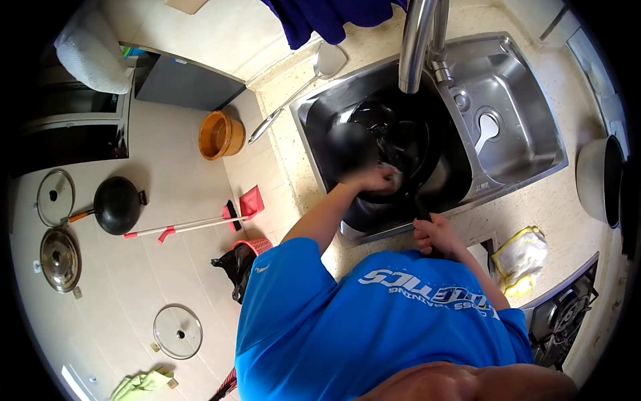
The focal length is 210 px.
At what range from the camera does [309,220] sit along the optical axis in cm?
38.6

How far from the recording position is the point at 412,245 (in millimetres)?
430

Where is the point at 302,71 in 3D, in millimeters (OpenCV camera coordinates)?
(-55, -359, 457)

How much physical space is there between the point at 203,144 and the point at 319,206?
1.562 meters

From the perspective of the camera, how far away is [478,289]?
8.68 inches

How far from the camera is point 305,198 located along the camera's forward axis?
51.0cm

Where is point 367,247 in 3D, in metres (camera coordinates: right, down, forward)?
(0.103, 0.094, 0.469)

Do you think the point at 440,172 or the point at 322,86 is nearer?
the point at 322,86

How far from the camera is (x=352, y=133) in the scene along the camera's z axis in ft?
1.887

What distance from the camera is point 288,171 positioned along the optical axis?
0.514 meters

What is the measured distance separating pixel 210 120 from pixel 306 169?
1.361 m

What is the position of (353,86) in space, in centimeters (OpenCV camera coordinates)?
(7.8, -31.2, 46.2)

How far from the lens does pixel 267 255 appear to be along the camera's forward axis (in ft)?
1.001

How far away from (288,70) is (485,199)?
23.25 inches

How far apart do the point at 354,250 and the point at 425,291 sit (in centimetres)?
25.7

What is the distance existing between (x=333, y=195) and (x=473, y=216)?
317mm

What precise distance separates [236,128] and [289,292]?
1511 millimetres

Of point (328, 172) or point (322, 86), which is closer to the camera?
point (322, 86)

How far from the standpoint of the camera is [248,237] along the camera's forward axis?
1.719 meters

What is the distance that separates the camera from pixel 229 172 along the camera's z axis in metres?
1.708
